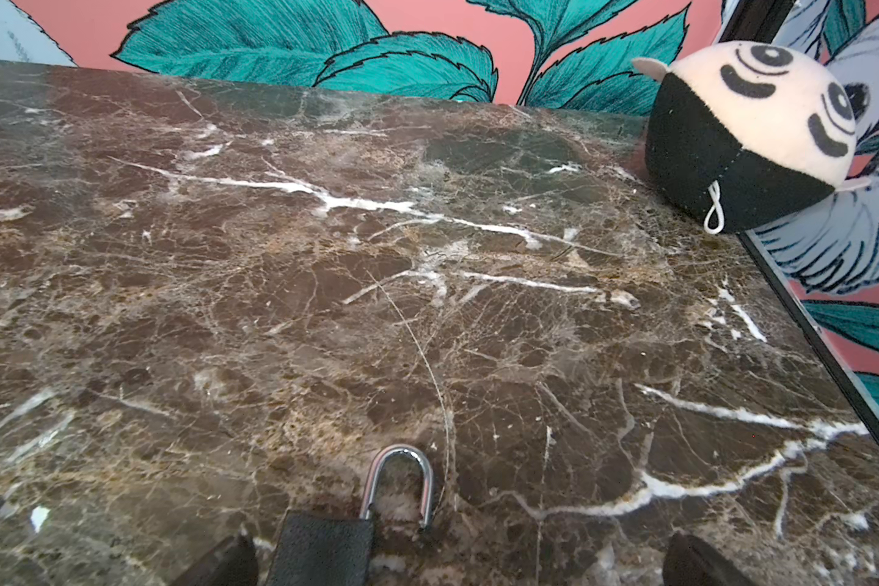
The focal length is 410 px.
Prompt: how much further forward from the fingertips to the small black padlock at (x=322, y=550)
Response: 3.2 centimeters from the fingertips.

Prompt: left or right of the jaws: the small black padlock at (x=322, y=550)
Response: Left.

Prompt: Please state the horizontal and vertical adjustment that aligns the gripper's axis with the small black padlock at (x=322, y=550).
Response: The gripper should go 4.5 centimeters to the left and 4.0 centimeters down.

